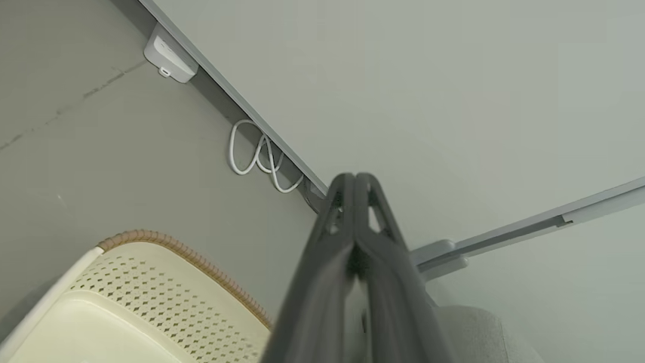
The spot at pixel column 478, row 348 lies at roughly six hundred five millimetres from the camera.
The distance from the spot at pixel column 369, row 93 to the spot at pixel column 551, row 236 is five hundred sixty-four millimetres.
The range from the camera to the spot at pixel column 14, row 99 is five hundred four millimetres.
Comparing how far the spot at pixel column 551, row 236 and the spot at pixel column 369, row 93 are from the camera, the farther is the spot at pixel column 551, row 236.
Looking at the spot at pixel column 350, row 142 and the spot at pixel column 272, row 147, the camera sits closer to the spot at pixel column 350, row 142.
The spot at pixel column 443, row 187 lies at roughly seven hundred ninety millimetres from the camera.
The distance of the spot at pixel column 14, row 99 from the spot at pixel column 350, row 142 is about five hundred twenty-six millimetres.
